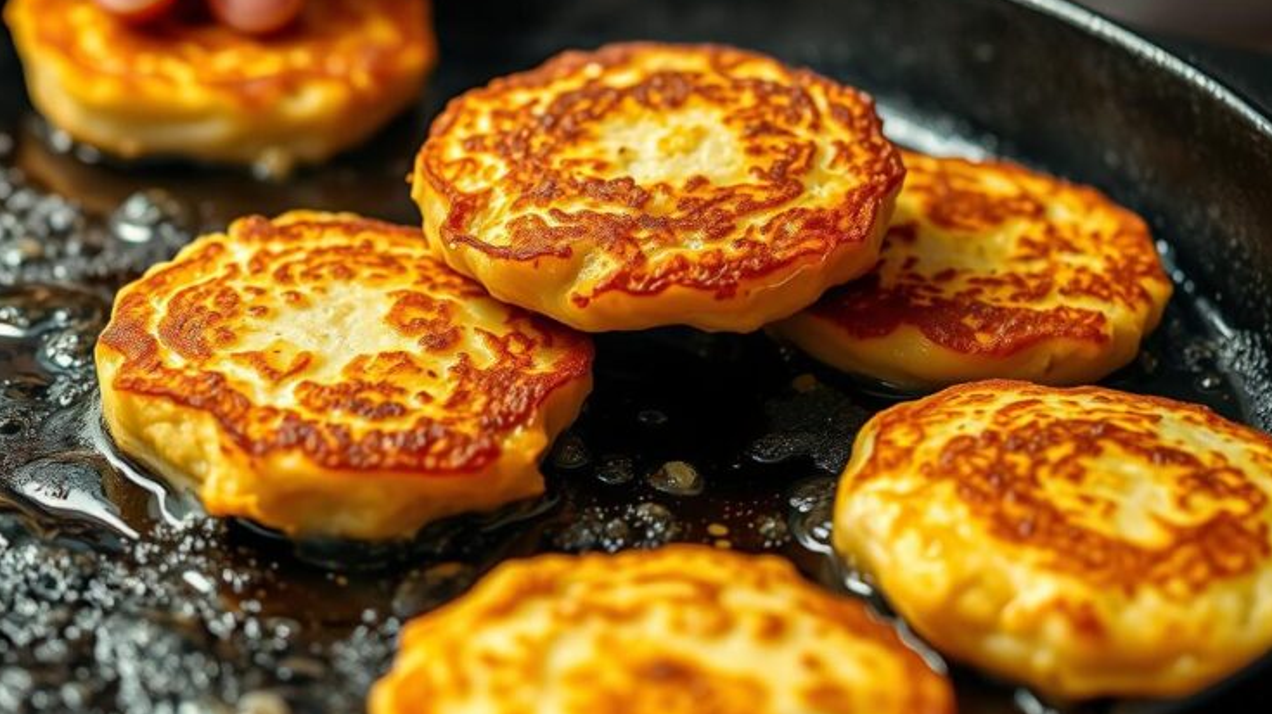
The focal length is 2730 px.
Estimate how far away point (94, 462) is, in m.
0.45
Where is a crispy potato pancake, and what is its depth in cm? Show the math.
Location: (336, 379)
Edge pixels: (94, 350), (577, 410)
Apparent span = sqrt((577 - 94)^2 + (410 - 350)^2) = 487 px
Physical span ≈ 7.9 cm
Distance = focal length * physical span / apparent span = 2730 * 7.9 / 487 = 44.3 cm
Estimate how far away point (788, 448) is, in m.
0.46
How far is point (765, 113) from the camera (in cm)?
48.4
